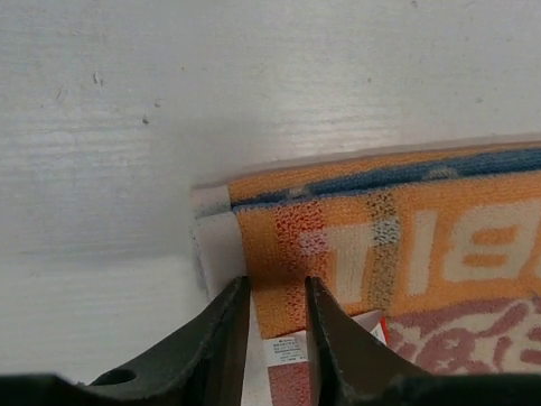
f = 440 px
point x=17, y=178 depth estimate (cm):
15
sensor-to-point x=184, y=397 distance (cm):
6
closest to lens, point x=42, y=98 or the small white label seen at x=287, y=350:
point x=42, y=98
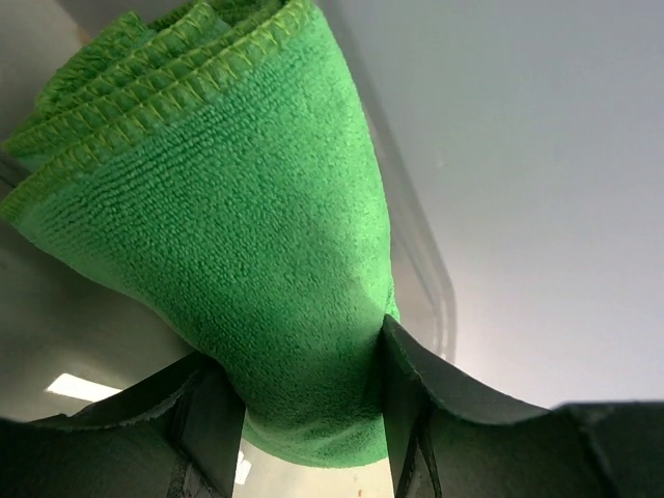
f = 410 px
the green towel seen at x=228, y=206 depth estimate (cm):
8
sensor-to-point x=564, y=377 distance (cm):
30
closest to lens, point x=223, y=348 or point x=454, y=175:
point x=223, y=348
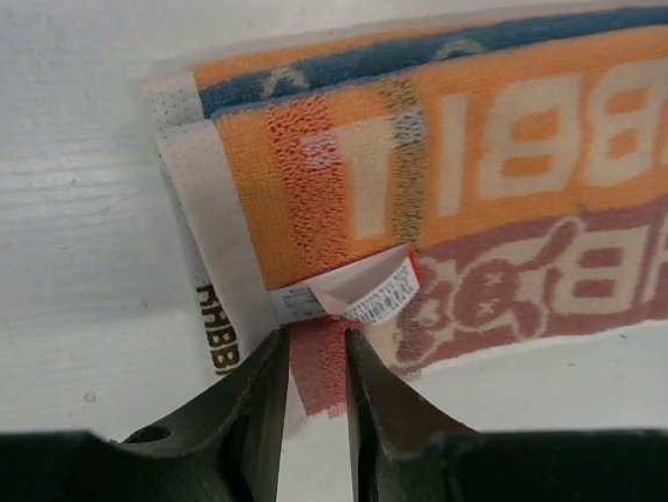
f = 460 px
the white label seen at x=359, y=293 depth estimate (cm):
16
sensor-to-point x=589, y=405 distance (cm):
26
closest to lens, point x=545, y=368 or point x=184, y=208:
point x=184, y=208
